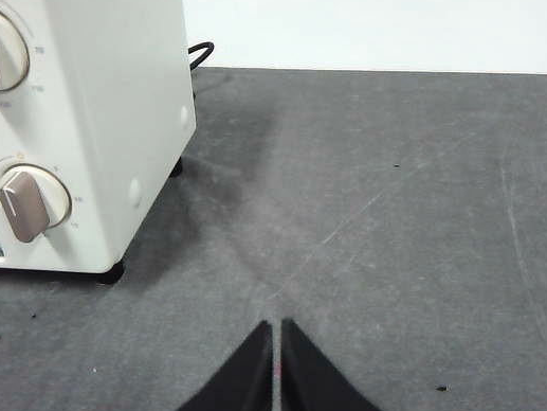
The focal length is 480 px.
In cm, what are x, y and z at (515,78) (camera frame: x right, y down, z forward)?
(32.1, -16.7, 64.1)

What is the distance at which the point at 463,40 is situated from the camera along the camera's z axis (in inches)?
24.83

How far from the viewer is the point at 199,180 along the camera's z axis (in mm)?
416

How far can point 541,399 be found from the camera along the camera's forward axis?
0.762 feet

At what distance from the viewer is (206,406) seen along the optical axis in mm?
80

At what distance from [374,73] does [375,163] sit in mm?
269

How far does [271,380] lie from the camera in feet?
0.354

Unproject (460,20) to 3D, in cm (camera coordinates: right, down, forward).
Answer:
(23.8, -23.5, 61.8)

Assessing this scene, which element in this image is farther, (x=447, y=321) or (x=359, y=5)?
(x=359, y=5)

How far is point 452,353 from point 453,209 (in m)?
0.150

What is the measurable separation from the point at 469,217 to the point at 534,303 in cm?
9.3

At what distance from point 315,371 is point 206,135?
42.5cm

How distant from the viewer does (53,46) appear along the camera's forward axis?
0.672 feet

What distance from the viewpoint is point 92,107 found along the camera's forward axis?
0.775 feet

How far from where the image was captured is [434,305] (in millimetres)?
288

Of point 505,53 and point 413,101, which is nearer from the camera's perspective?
point 413,101

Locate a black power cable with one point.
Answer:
(200,54)

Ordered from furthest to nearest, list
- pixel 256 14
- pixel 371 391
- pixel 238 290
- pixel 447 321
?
pixel 256 14, pixel 238 290, pixel 447 321, pixel 371 391
